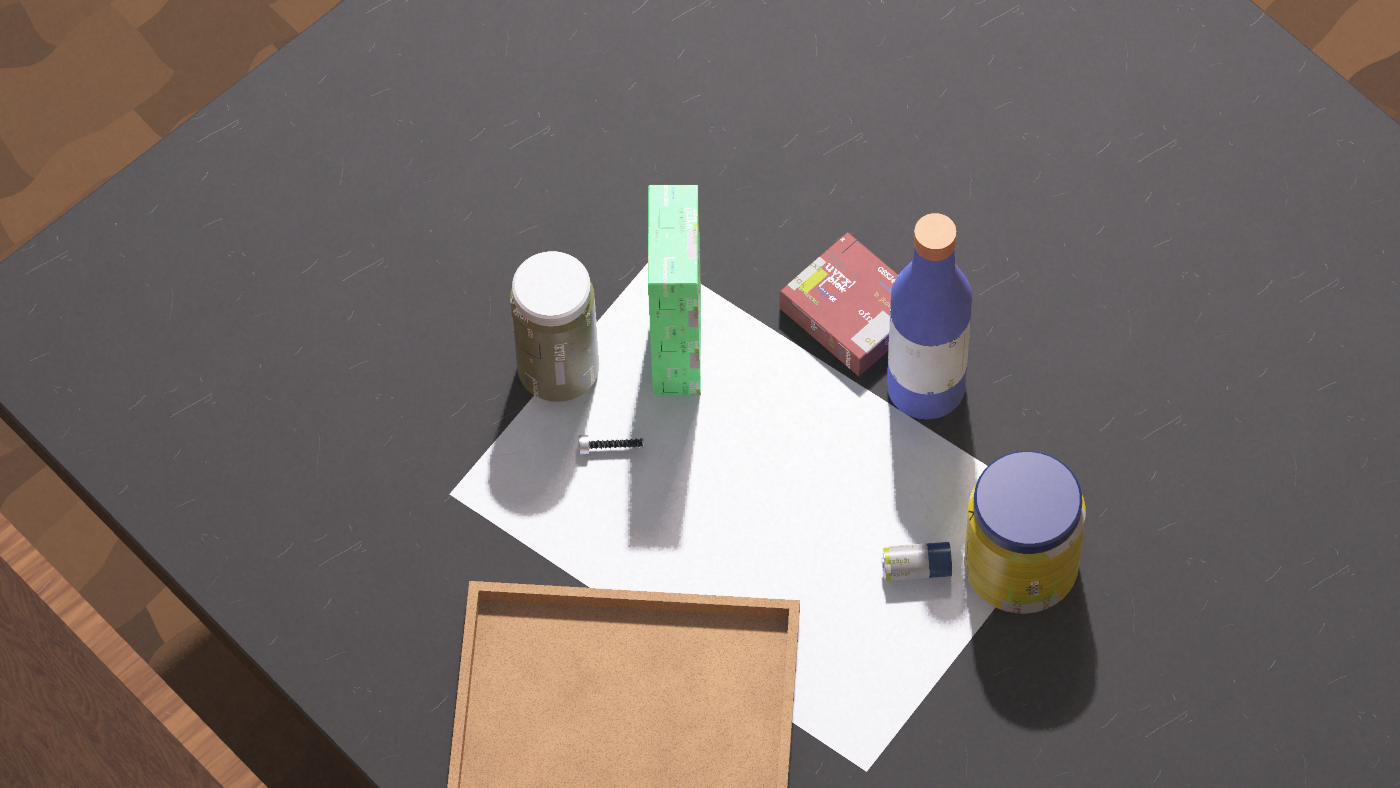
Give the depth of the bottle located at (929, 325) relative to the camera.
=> ~3.36 m
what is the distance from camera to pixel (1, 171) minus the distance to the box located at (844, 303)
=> ~0.83 m
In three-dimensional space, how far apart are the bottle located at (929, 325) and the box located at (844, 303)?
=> ~0.15 m
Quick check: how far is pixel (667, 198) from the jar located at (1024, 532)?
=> ~0.36 m
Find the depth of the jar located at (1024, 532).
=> ~3.31 m
